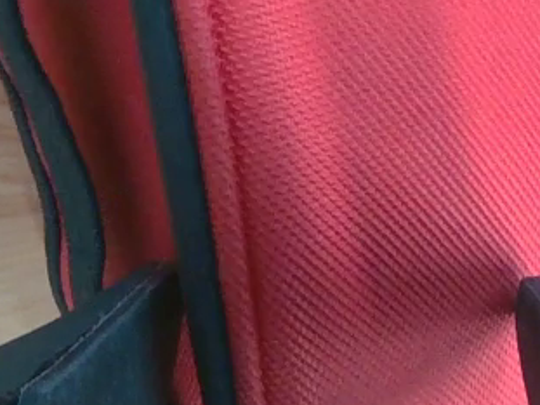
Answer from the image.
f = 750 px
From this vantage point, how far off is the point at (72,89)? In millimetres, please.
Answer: About 139 mm
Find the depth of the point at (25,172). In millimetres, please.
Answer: About 197 mm
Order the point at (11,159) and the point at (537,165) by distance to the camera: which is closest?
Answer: The point at (537,165)
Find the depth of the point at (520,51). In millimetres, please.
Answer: About 135 mm
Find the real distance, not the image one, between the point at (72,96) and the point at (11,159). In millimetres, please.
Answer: About 62 mm
